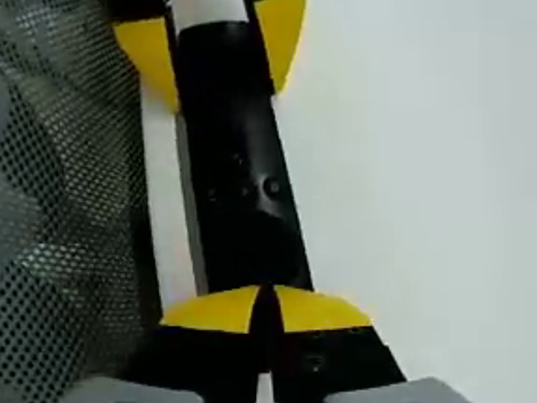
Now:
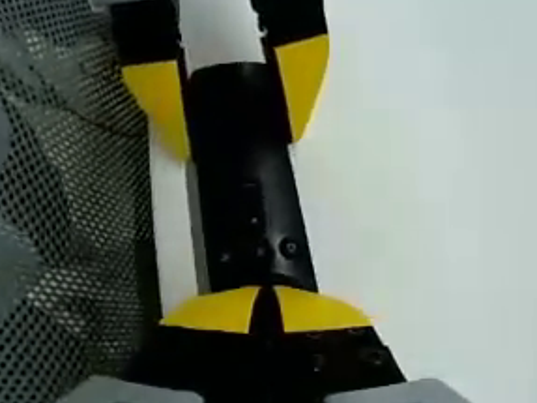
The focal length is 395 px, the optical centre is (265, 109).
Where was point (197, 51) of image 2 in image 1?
[185, 12]
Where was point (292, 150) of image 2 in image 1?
[275, 102]
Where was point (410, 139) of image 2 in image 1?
[389, 92]
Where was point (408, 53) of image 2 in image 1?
[388, 13]
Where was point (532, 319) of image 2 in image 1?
[514, 269]
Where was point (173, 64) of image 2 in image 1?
[161, 21]
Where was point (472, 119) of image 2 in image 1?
[450, 74]
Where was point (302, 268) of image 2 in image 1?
[286, 207]
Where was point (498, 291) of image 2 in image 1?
[478, 240]
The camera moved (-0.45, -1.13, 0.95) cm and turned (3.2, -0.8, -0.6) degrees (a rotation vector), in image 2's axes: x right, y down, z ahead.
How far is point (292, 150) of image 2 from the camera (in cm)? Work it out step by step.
In image 1: (275, 102)
Lens distortion: small
With the camera's turn undone = (275, 102) rotated by (-3.2, 0.8, 0.6) degrees = (280, 124)
Disparity in y = 124 - 150 = -26 px
Pixels from centre = 124 - 109 = 15 px
Depth = (focal length * move down - pixels from centre * move ahead) / disparity = (395 * (-1.13) - 15 * 0.95) / (-26) = (-446.35 - 14.25) / (-26) = -460.6 / (-26) = 17.7 cm
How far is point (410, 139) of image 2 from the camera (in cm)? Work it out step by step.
In image 1: (389, 92)
Lens distortion: too large to triangulate
Depth by eye ~ 17.4 cm
